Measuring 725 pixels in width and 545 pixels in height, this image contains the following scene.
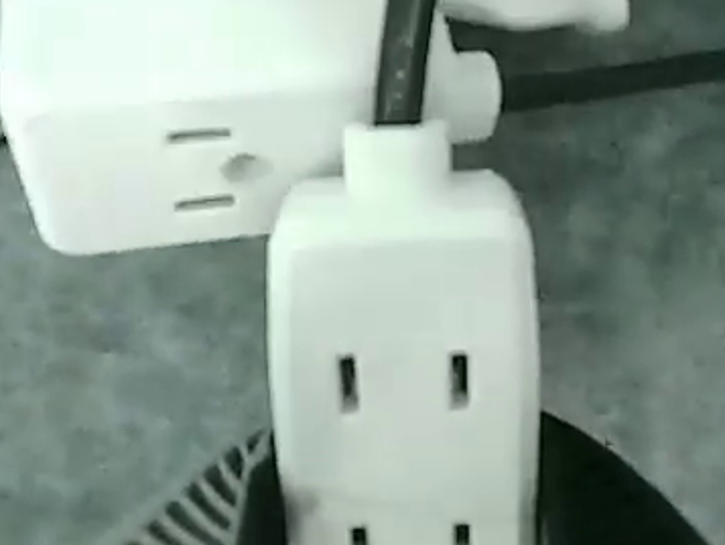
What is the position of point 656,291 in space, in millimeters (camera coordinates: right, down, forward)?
(55, 4, 168)

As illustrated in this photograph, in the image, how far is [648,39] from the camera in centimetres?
15.3

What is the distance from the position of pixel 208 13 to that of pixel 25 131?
2.5cm

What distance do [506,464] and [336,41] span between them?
0.055 meters

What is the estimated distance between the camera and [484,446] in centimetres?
11.0

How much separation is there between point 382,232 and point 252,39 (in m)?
0.028

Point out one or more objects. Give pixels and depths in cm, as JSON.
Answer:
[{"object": "white two-socket outlet block", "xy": [405, 369], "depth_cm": 10.7}]

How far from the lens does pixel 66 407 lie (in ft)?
0.512

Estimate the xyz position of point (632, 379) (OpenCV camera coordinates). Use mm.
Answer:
(52, 21, 176)

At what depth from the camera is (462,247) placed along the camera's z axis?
10.3 centimetres

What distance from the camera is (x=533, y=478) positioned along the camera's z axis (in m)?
0.113

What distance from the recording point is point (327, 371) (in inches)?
4.23

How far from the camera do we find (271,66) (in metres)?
0.109

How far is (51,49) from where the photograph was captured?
0.106 meters

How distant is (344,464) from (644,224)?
81 millimetres
